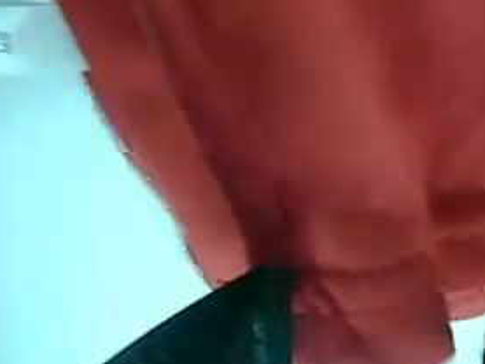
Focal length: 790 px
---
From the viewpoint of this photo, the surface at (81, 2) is 14.3 centimeters away.
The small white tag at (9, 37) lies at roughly 16.6 centimeters from the camera.
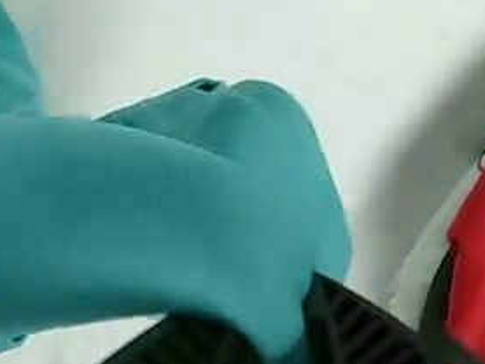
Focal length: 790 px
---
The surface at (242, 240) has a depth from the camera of 12.4 centimeters.
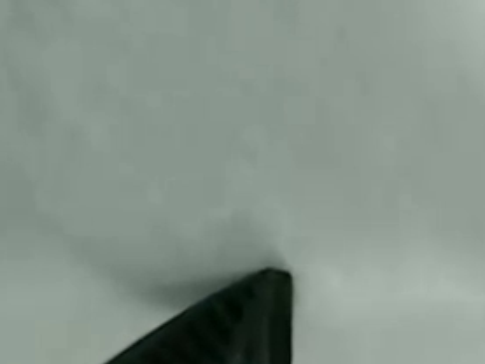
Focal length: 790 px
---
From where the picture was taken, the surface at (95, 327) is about 12.3 centimeters away.
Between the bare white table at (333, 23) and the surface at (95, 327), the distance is 5.9 centimeters.
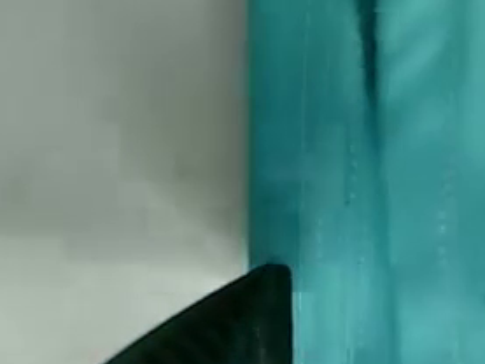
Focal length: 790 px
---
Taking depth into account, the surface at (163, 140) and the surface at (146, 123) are 0.4 centimeters apart.
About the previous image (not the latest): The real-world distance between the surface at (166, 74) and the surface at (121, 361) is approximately 3.7 centimeters.
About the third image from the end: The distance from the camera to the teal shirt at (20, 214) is 12.4 centimeters.
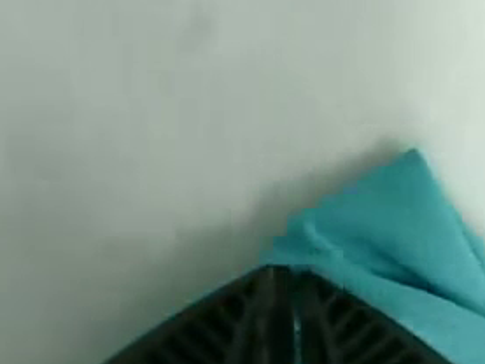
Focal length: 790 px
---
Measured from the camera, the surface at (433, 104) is 13.5 centimeters away.
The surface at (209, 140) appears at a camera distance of 13.8 centimeters.
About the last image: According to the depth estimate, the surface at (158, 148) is 13.9 centimeters from the camera.
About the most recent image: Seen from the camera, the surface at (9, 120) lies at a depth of 13.9 centimeters.
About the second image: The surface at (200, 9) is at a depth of 33.3 centimeters.
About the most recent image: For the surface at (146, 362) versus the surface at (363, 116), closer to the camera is the surface at (146, 362).
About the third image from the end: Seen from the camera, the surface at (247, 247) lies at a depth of 11.5 centimeters.
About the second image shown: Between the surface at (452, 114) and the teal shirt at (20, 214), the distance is 25.9 centimeters.
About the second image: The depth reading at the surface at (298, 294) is 12.9 centimeters.
